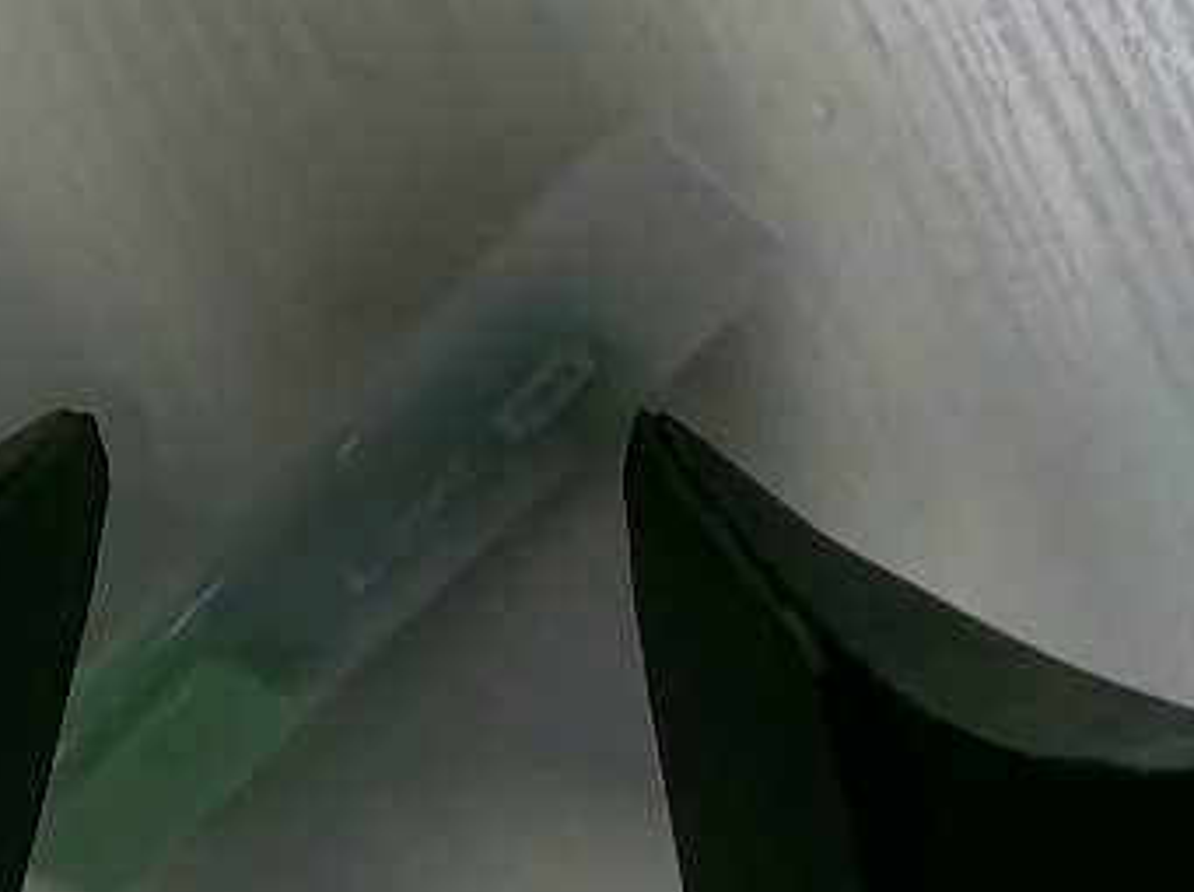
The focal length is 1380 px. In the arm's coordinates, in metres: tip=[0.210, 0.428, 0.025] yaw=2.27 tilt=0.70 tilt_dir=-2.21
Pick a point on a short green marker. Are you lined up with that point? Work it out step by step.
Short green marker: at (474, 428)
Going straight down, the gripper lands at: (378, 429)
Error right in the image ≈ 0.011 m
Error up in the image ≈ 0.001 m
Image right, in the arm's axes = (cos(yaw), sin(yaw)) = (cos(2.27), sin(2.27)) = (-0.644, 0.765)
Image up, in the arm's axes = (-sin(yaw), cos(yaw)) = (-0.765, -0.644)
Move = error right × image right + error up × image up = 0.011 × (-0.644, 0.765) + 0.001 × (-0.765, -0.644) = (-0.008, 0.008) m
Target = tip + move = (0.210, 0.428) + (-0.008, 0.008) = (0.202, 0.436) m
Length of the move = √((-0.008)² + 0.008²) = 0.011 m
Lined up (within 0.02 m)? 0.011 < 0.02, so yes
